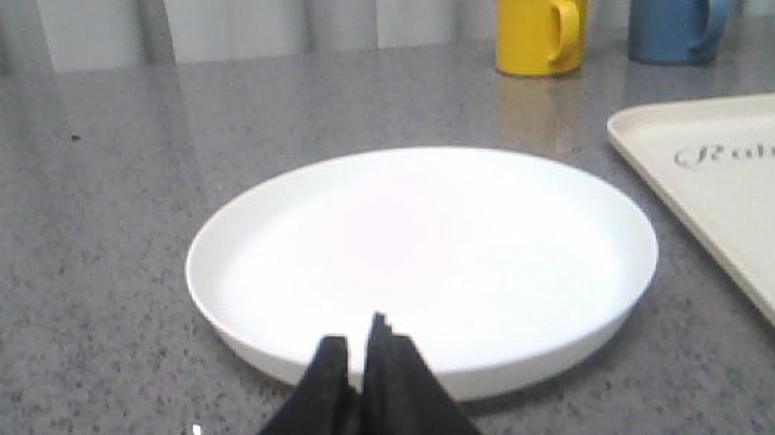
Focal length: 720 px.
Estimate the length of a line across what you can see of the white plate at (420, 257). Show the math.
Actual size ≈ 17.2 cm
Edge pixels: (191, 245), (645, 293)
Apparent size = sqrt((645 - 191)^2 + (293 - 245)^2) = 457 px
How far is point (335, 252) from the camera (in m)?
0.32
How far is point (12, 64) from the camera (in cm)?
72.6
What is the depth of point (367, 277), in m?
0.30
